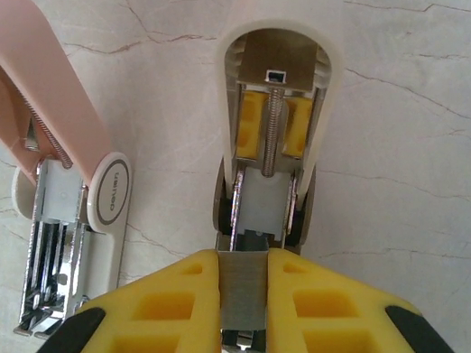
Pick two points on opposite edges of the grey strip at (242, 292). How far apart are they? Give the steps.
True size ≈ 2.0 cm
Endpoints: (242, 251), (242, 330)
Apparent size = 330 − 251 = 79 px
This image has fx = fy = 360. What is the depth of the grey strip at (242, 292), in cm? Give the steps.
Distance from the camera = focal length × true size / apparent size = 360 × 2.0 / 79 = 9.1 cm
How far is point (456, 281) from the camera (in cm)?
11.3
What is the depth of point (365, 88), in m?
0.119
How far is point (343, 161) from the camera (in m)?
0.119
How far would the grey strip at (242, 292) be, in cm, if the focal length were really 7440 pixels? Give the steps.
Distance from the camera = focal length × true size / apparent size = 7440 × 2.0 / 79 = 188.4 cm
